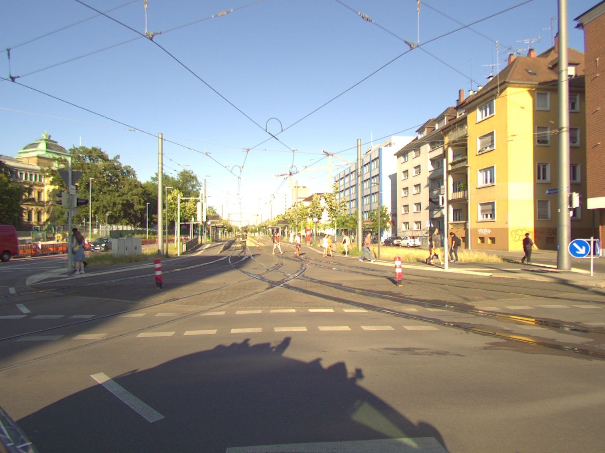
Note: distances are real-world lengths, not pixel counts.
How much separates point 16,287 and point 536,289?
614 inches

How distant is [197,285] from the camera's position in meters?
11.5

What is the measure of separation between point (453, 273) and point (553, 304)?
6.32m

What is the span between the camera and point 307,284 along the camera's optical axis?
11754 mm

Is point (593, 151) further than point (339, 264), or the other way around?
point (593, 151)

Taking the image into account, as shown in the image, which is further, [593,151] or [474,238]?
[474,238]

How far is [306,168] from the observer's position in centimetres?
2208

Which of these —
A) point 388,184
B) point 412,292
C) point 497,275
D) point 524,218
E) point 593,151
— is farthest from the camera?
point 388,184

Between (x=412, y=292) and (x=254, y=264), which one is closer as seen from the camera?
(x=412, y=292)

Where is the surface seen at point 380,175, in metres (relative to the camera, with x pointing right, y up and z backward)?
(14.88, 9.46, -72.44)

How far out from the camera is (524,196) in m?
34.8

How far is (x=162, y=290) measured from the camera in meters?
10.5

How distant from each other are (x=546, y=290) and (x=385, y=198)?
6296 cm

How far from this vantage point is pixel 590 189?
27.1m

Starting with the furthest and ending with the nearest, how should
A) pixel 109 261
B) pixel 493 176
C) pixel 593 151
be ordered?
1. pixel 493 176
2. pixel 593 151
3. pixel 109 261

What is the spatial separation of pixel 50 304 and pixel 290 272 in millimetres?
8912

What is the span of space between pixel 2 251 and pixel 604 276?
33343mm

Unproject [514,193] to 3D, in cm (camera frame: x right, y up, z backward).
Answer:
(1915, 287, -3459)

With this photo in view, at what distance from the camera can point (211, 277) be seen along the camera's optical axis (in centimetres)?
1395

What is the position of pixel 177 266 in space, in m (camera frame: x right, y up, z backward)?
(-6.30, -1.95, -18.84)

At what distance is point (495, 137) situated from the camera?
36.3 meters

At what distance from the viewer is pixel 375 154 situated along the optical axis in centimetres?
7511

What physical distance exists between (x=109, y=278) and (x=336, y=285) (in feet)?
28.3
